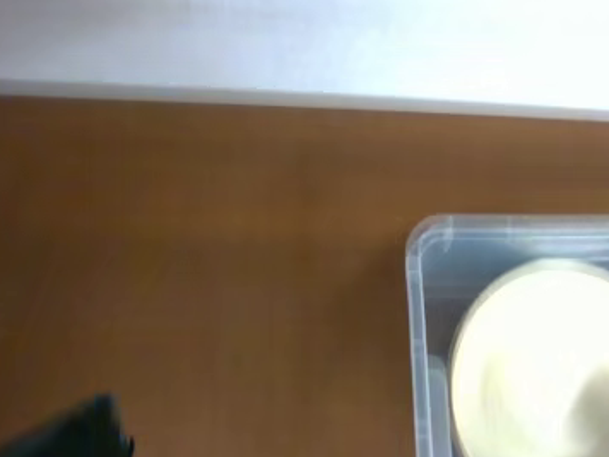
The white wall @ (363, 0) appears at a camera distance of 0.443 metres.
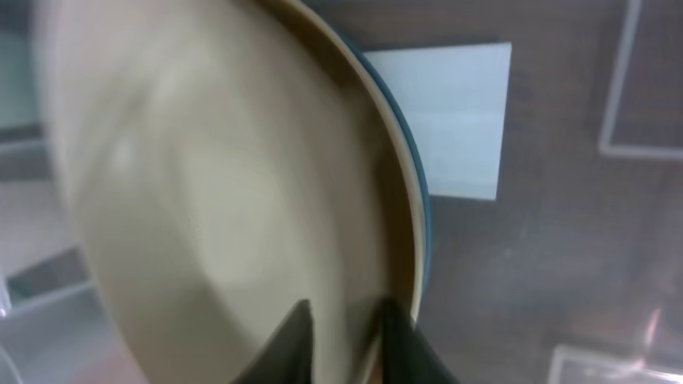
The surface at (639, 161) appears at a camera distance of 0.146 metres.
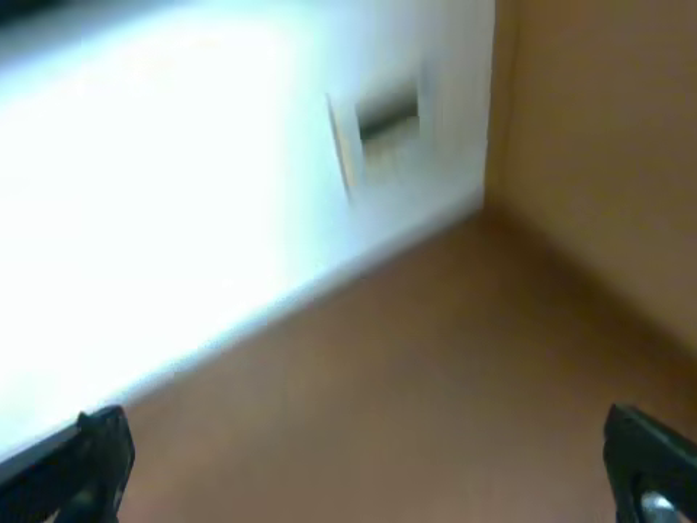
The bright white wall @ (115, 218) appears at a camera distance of 0.469 metres.
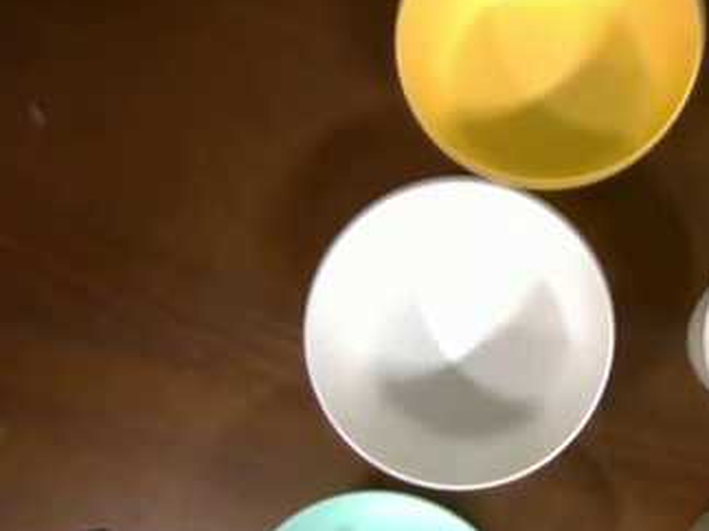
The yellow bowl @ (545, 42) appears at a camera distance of 0.318 metres.
